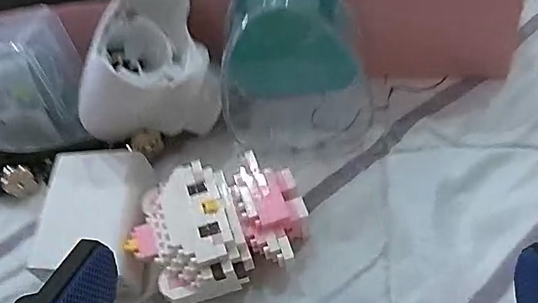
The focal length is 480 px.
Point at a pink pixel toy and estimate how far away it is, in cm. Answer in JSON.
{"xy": [207, 228], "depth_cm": 13.9}
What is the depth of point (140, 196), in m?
0.159
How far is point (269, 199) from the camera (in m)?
0.149
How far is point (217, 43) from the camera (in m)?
0.193
